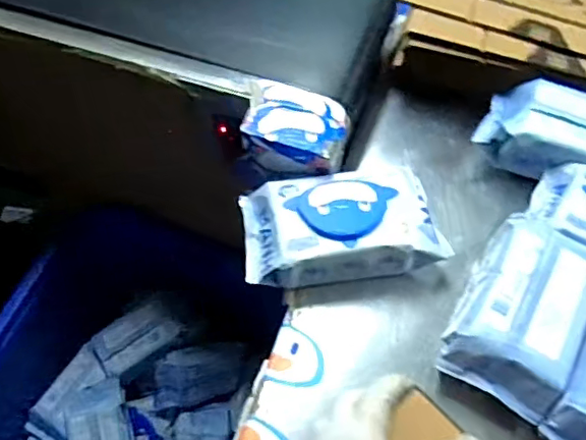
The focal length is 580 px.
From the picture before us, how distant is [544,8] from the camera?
758 mm

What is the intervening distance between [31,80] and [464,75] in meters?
0.88

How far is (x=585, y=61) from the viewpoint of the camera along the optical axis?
0.72 meters

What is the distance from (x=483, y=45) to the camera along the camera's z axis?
72.8cm

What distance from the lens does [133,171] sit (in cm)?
130.5

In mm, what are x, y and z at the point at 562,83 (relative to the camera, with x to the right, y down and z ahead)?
(335, -171, 723)

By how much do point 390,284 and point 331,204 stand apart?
0.12m

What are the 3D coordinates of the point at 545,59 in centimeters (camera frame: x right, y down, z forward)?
(31.8, -20.1, 72.9)

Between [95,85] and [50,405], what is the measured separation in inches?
25.96

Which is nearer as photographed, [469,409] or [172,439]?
[469,409]

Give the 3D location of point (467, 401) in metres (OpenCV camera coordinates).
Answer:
(0.183, 0.190, 0.608)

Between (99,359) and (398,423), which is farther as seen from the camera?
(99,359)

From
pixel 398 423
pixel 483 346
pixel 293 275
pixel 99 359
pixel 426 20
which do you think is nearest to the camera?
pixel 398 423

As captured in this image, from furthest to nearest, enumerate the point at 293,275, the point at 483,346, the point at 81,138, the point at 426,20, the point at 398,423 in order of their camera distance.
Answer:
the point at 81,138 > the point at 426,20 > the point at 293,275 > the point at 483,346 > the point at 398,423

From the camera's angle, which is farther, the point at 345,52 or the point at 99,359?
the point at 99,359

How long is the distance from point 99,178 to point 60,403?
1.587 ft

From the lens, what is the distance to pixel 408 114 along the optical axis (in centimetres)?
78.1

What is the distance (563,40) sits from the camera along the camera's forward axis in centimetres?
73.8

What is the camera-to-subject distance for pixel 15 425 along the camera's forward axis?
112.3cm

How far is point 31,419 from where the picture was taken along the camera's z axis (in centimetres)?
114.3

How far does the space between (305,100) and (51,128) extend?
2.614 feet

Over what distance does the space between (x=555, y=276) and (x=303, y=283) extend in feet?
0.86

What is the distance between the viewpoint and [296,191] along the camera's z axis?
2.130 feet
